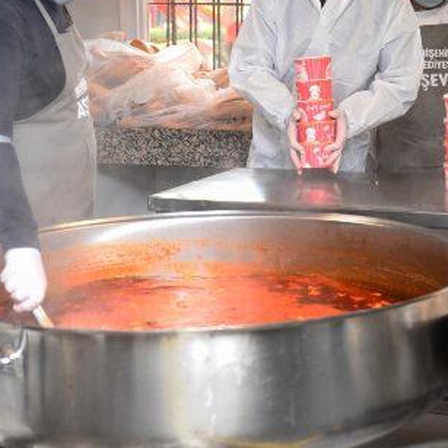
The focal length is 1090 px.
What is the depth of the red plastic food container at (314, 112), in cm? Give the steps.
Edge pixels: (296, 110), (333, 108)
True size: about 9.4 cm
Size in pixels = sqrt((333 - 296)^2 + (110 - 108)^2) = 37 px
Distance = focal length * true size / size in pixels = 1090 * 9.4 / 37 = 276.9 cm
